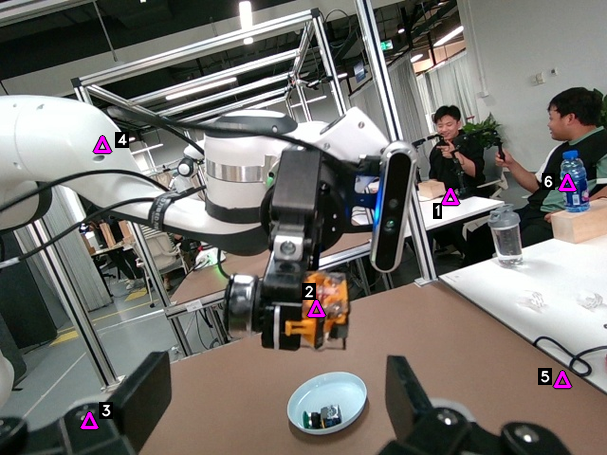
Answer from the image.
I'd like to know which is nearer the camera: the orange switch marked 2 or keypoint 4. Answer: orange switch marked 2
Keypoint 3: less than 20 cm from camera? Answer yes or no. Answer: yes
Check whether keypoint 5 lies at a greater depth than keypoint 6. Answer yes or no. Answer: no
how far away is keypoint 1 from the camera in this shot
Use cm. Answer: 244.9
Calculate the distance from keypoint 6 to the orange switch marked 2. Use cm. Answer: 134.9
